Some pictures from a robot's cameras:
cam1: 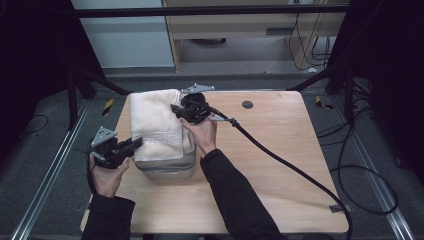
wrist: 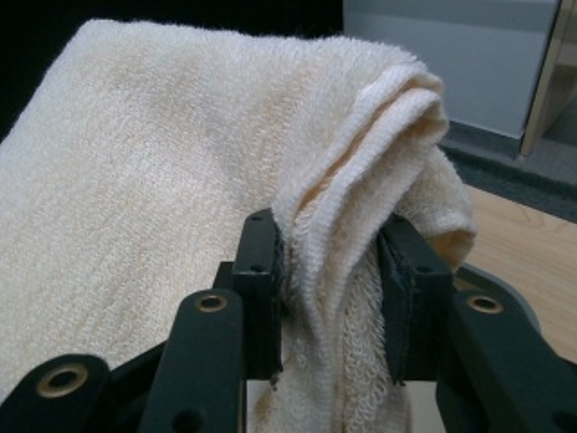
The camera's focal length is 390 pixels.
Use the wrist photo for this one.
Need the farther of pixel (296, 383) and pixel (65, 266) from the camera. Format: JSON {"estimate": "pixel (65, 266)"}
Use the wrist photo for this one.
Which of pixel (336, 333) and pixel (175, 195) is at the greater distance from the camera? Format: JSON {"estimate": "pixel (175, 195)"}
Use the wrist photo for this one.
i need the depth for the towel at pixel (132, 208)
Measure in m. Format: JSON {"estimate_m": 0.121}
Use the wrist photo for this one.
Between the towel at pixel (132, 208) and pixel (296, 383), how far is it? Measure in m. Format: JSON {"estimate_m": 0.072}
